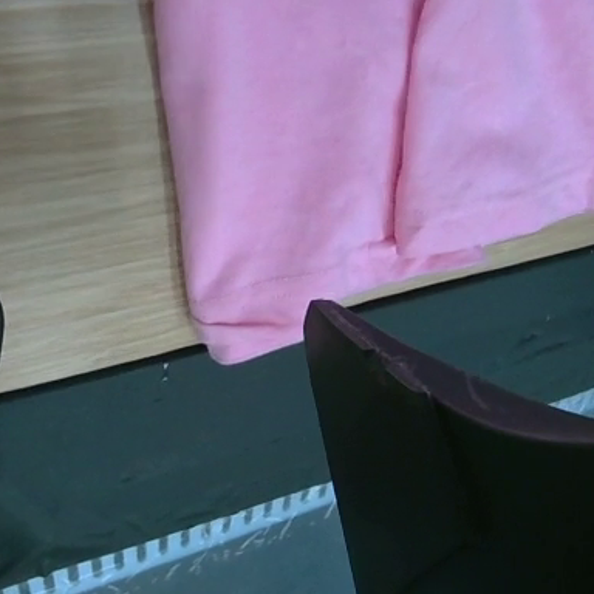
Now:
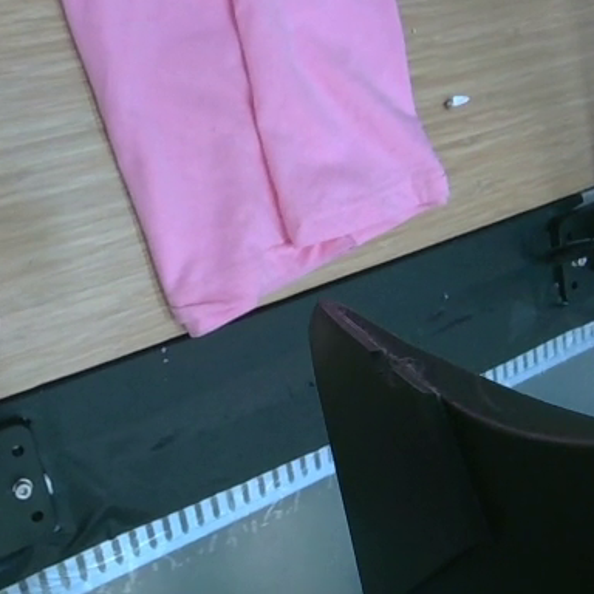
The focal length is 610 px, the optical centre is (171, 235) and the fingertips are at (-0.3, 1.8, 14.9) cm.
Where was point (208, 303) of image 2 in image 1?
[253, 325]
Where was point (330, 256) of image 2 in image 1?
[440, 267]
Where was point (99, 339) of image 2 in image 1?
[72, 345]
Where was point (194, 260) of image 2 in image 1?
[246, 255]
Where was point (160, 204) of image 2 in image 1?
[218, 164]
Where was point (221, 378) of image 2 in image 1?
[236, 403]
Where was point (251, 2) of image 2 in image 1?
out of view
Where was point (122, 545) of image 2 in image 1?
[58, 579]
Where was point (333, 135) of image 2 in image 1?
[519, 84]
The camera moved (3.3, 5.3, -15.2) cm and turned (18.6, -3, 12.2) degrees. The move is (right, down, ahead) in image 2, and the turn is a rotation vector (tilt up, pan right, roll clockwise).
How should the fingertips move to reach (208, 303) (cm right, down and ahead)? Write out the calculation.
Same point in image 1: (253, 325)
Lens distortion: small
Corrected for the turn = (253, 325) rotated by (-18.6, 3, -12.2) degrees = (338, 520)
Parallax in y = 520 - 303 = 217 px
Pixels from centre = 520 - 235 = 285 px
Depth = (focal length * move down - pixels from centre * move ahead) / parallax = (610 * 5.3 - 285 * (-15.2)) / 217 = (3233 - (-4332)) / 217 = 7565 / 217 = 34.9 cm
Right of the camera = (x - centre x) * depth / focal length = (208 - 171) * 34.9 / 610 = 2.1 cm
Down from the camera = (y - centre y) * depth / focal length = (303 - 235) * 34.9 / 610 = 3.9 cm
From the fingertips = (right, down, depth) - fingertips = (2.1, 3.9, 34.9) - (-0.3, 1.8, 14.9) = (2.4, 2.1, 20.0) cm
Between the fingers? no
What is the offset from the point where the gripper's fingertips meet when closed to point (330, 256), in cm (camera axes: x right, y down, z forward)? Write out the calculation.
Same point in image 1: (440, 267)
Lens distortion: small
Corrected for the turn = (440, 267) rotated by (-18.6, 3, -12.2) degrees = (519, 410)
Parallax in x = 519 - 330 = 189 px
Pixels from centre = 519 - 171 = 348 px
Depth = (focal length * move right - pixels from centre * move ahead) / parallax = (610 * 3.3 - 348 * (-15.2)) / 189 = (2013 - (-5289.6)) / 189 = 7302.6 / 189 = 38.6 cm
Right of the camera = (x - centre x) * depth / focal length = (330 - 171) * 38.6 / 610 = 10.1 cm
Down from the camera = (y - centre y) * depth / focal length = (256 - 235) * 38.6 / 610 = 1.3 cm
From the fingertips = (right, down, depth) - fingertips = (10.1, 1.3, 38.6) - (-0.3, 1.8, 14.9) = (10.4, -0.5, 23.7) cm
Between the fingers? no
